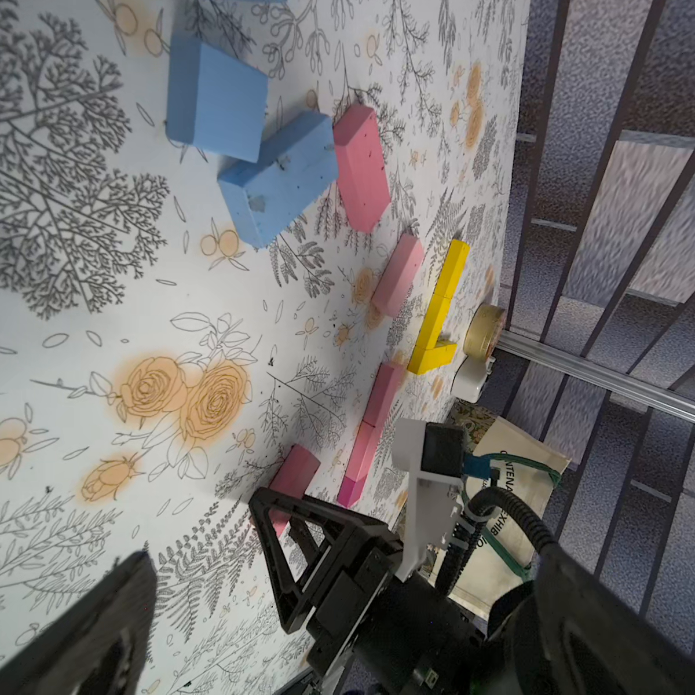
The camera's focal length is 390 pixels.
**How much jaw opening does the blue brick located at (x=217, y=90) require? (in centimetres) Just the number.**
3.3

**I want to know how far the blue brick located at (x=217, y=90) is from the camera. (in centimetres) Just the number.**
12.8

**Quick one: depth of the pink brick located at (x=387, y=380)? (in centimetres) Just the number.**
38.1

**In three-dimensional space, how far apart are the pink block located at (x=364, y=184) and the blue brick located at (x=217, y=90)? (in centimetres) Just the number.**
10.9

